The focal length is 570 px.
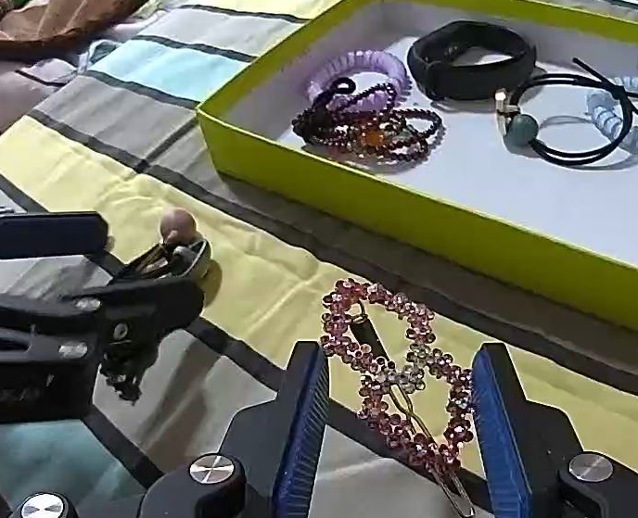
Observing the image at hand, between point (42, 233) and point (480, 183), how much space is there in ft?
0.60

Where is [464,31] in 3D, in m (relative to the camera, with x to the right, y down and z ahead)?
(0.075, -0.120, 0.277)

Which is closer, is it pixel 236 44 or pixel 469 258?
pixel 469 258

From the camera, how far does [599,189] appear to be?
20.5 centimetres

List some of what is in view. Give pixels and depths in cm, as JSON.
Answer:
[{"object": "pink rhinestone clip", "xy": [400, 385], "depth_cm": 12.3}, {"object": "green tray", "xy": [548, 273], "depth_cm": 16.9}]

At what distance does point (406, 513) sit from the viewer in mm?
146

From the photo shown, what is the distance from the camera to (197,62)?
34.6 cm

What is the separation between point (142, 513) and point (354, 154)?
195 millimetres

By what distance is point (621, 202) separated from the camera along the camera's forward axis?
0.649 ft

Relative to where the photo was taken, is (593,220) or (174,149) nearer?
(593,220)

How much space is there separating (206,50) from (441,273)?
24.4 cm

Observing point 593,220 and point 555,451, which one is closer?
point 555,451

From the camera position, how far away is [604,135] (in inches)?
8.80

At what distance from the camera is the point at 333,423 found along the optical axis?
171 mm

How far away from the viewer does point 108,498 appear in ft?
0.54

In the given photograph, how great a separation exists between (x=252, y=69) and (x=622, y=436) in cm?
21.9

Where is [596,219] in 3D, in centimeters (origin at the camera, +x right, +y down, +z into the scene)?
(10.4, -1.4, 19.6)

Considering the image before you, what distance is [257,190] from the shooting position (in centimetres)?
24.8
